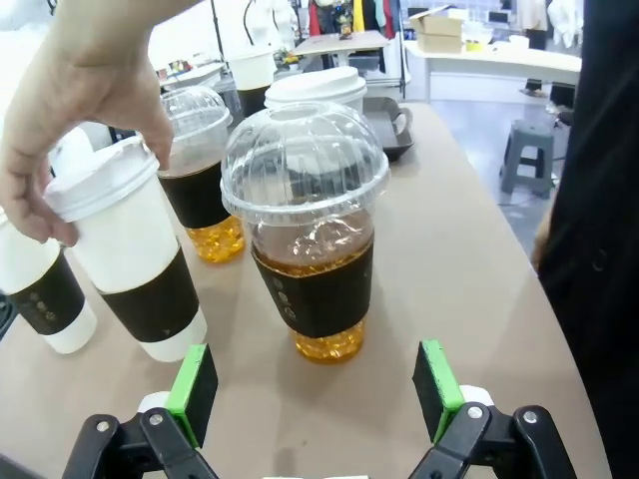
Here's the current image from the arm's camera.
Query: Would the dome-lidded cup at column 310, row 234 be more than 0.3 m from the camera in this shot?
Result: Nope
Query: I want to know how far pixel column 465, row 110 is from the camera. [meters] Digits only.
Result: 3.434
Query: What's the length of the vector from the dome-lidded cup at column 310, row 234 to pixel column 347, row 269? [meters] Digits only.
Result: 0.037
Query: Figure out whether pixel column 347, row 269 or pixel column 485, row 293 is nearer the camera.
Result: pixel column 347, row 269
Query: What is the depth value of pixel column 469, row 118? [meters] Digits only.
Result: 3.226
